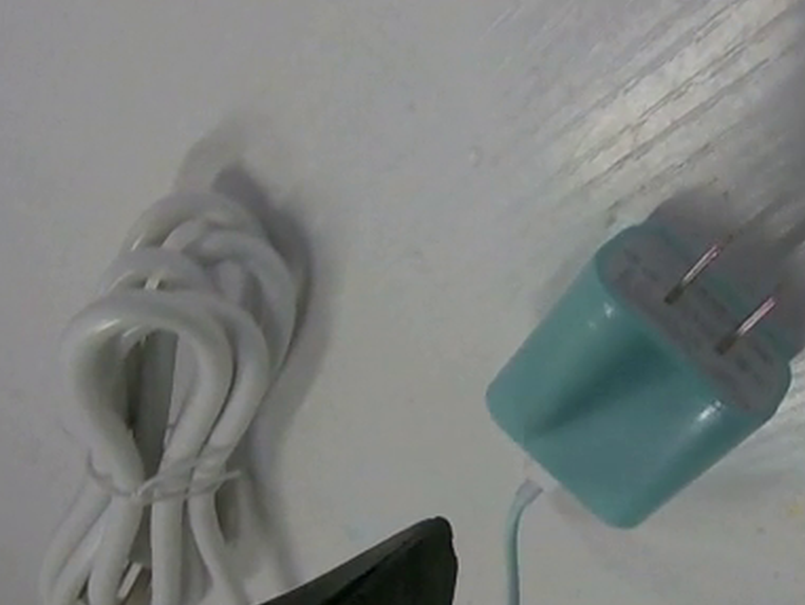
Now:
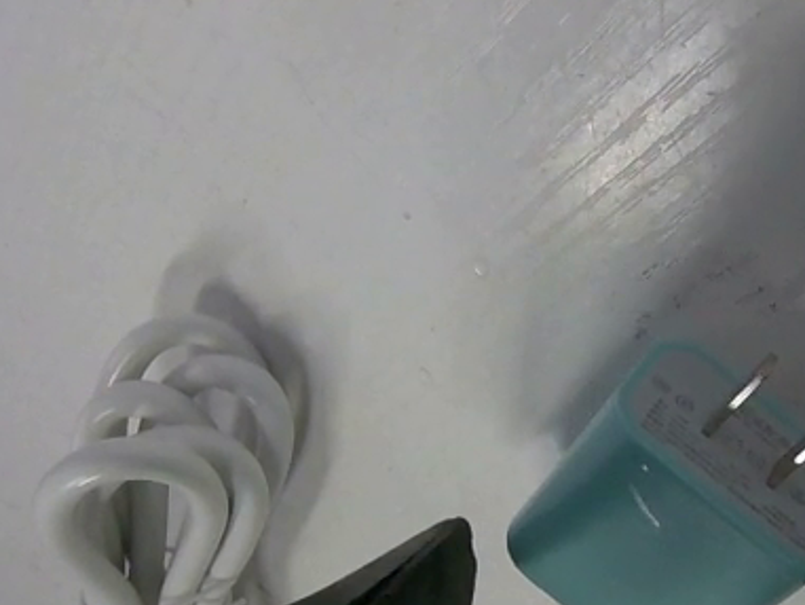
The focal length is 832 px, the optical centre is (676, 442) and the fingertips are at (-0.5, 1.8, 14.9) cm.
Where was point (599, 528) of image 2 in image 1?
[569, 385]
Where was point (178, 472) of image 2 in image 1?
[193, 327]
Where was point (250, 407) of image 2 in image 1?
[257, 281]
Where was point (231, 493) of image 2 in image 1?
[235, 361]
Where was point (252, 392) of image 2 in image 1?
[260, 268]
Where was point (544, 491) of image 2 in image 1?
[523, 351]
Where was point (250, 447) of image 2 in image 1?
[256, 318]
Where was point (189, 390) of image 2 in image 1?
[203, 261]
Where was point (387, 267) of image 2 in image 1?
[393, 154]
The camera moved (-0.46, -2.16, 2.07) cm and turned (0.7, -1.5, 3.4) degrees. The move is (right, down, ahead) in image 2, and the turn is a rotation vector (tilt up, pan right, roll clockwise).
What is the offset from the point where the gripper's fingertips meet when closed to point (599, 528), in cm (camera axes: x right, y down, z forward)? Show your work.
Match in image 1: (569, 385)
Lens distortion: small
Without the rotation = (569, 385) rotated by (-0.7, 1.5, -3.4) degrees = (588, 401)
Shift in y = 401 − 528 = -127 px
Pixels from centre = 401 − 442 = -41 px
Depth = (focal length × move down − pixels from centre × move ahead) / shift = (832 × (-2.16) − (-41) × 2.07) / (-127) = (-1797.12 − (-84.87)) / (-127) = -1712.25 / (-127) = 13.5 cm
Right of the camera = (x − centre x) × depth / focal length = (599 − 676) × 13.5 / 832 = -1.2 cm
Down from the camera = (y − centre y) × depth / focal length = (528 − 442) × 13.5 / 832 = 1.4 cm
From the fingertips = (right, down, depth) − fingertips = (-1.2, 1.4, 13.5) − (-0.5, 1.8, 14.9) = (-0.7, -0.4, -1.4) cm
Between the fingers? maybe
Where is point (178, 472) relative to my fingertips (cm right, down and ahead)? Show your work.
Match in image 1: (193, 327)
Lens distortion: small
Without the rotation = (193, 327) rotated by (-0.7, 1.5, -3.4) degrees = (217, 367)
Shift in y = 367 − 472 = -105 px
Pixels from centre = 367 − 442 = -75 px
Depth = (focal length × move down − pixels from centre × move ahead) / shift = (832 × (-2.16) − (-75) × 2.07) / (-105) = (-1797.12 − (-155.25)) / (-105) = -1641.87 / (-105) = 15.6 cm
Right of the camera = (x − centre x) × depth / focal length = (178 − 676) × 15.6 / 832 = -9.3 cm
Down from the camera = (y − centre y) × depth / focal length = (472 − 442) × 15.6 / 832 = 0.6 cm
From the fingertips = (right, down, depth) − fingertips = (-9.3, 0.6, 15.6) − (-0.5, 1.8, 14.9) = (-8.8, -1.2, 0.7) cm
Between the fingers? no
